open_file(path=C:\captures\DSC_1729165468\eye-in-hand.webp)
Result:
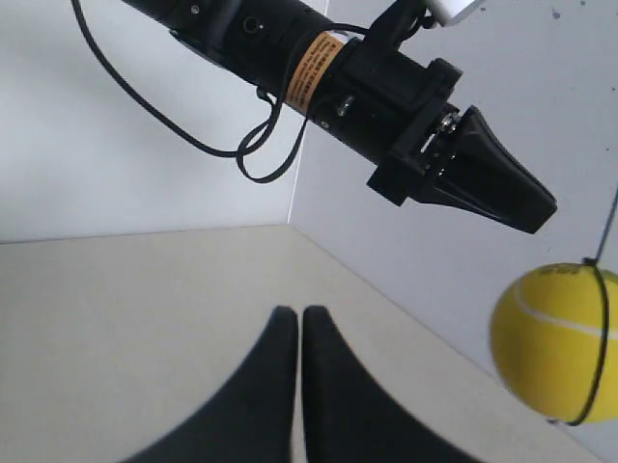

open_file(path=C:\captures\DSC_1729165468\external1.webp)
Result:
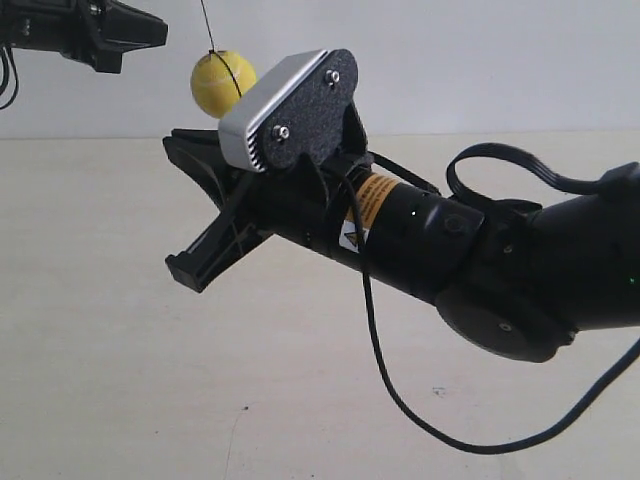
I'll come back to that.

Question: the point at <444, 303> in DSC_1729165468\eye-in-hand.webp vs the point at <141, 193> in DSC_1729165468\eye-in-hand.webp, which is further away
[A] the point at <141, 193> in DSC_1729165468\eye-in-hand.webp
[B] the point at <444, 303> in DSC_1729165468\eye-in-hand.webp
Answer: [A]

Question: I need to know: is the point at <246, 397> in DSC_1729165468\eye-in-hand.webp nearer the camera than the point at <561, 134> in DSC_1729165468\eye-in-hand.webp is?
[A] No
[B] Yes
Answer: [B]

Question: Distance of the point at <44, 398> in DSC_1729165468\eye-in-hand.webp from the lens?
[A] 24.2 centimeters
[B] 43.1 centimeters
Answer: [B]

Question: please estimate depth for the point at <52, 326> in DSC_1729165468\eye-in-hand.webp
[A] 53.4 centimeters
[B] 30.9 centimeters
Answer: [A]

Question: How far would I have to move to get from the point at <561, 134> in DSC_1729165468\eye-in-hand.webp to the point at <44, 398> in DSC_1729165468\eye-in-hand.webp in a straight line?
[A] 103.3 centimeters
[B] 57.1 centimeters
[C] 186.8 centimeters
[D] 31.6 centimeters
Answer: [B]

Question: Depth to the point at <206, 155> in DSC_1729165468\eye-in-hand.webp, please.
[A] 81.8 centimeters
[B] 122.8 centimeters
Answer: [A]

